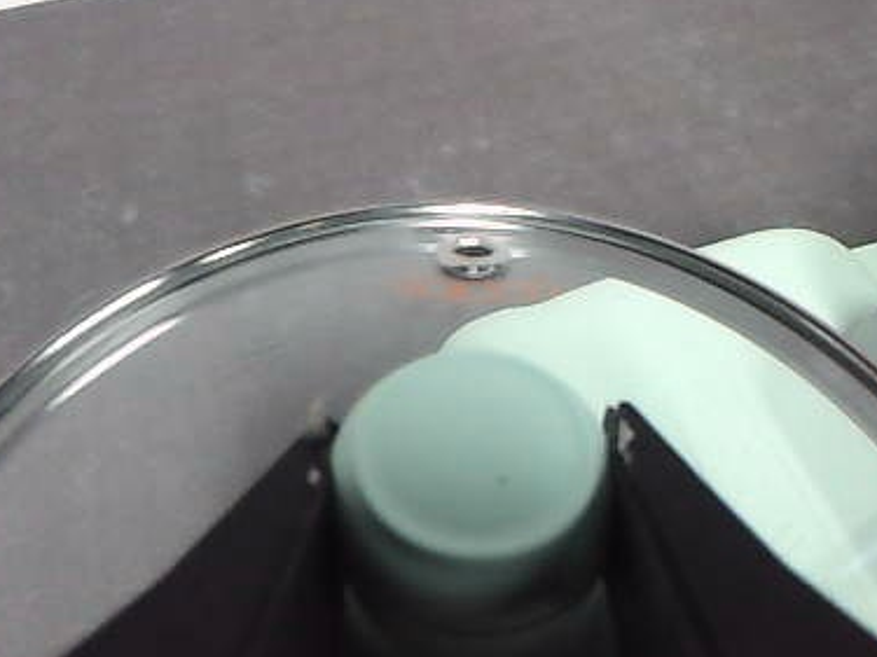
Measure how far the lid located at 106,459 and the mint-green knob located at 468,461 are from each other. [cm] Around 7.7 cm
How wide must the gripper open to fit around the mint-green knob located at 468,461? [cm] Around 2.6 cm
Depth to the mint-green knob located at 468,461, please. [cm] Around 10.5 cm
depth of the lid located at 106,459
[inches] Around 6.3 in
